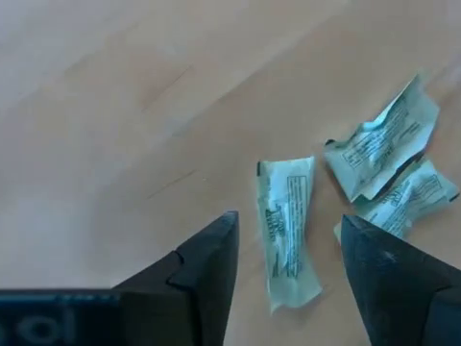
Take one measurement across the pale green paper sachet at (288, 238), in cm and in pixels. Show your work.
Real span ~ 6.2 cm
Opposite edges: (285, 161), (292, 307)
Span in pixels = sqrt((292 - 285)**2 + (307 - 161)**2) = 146 px
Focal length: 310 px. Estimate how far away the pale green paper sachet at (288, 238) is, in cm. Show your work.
Depth = focal length * real span / span in pixels = 310 * 6.2 / 146 = 13.2 cm
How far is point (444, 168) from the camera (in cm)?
14.8
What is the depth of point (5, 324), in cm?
3.6
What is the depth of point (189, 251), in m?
0.077
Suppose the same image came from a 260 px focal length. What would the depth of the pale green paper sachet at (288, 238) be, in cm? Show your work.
Depth = focal length * real span / span in pixels = 260 * 6.2 / 146 = 11.0 cm
